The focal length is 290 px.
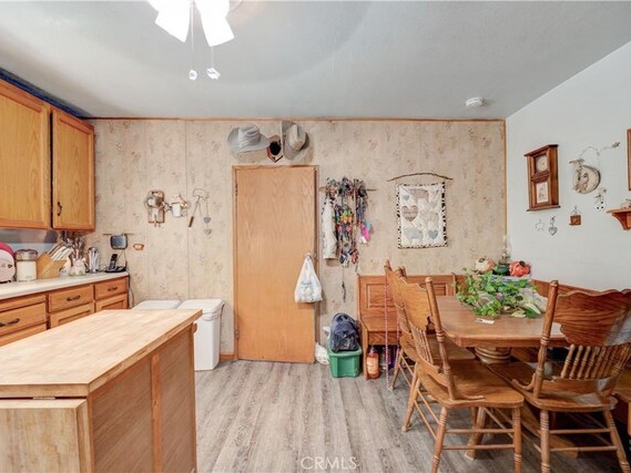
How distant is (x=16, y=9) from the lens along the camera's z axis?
1.53m

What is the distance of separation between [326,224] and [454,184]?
1.44 m

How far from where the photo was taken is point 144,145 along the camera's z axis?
2954 millimetres

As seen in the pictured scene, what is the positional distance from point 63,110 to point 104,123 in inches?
12.8

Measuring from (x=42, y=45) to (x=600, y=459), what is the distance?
13.8 feet

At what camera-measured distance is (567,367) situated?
1.36 metres

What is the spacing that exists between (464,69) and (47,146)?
11.1ft

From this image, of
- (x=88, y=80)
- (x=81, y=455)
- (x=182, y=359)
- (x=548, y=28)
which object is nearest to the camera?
(x=81, y=455)

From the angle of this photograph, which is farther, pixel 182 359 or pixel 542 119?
pixel 542 119

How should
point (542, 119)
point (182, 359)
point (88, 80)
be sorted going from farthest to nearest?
point (542, 119), point (88, 80), point (182, 359)

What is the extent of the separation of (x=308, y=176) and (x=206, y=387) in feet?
7.02

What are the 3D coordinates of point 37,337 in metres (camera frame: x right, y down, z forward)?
(-0.94, 0.34, 0.96)

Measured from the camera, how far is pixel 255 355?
9.68 ft

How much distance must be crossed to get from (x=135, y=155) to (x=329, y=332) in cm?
268

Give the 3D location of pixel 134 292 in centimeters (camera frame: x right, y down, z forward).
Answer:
(-188, 59, 296)

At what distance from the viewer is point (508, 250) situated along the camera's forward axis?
3.10 m

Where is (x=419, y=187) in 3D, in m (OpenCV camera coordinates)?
(1.09, -0.51, 3.07)

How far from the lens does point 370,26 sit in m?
1.71

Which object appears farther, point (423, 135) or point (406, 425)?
point (423, 135)

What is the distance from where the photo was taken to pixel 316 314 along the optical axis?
301 cm

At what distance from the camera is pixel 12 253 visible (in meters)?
2.30

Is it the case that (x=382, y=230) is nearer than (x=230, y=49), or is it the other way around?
(x=230, y=49)

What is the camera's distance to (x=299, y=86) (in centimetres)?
237
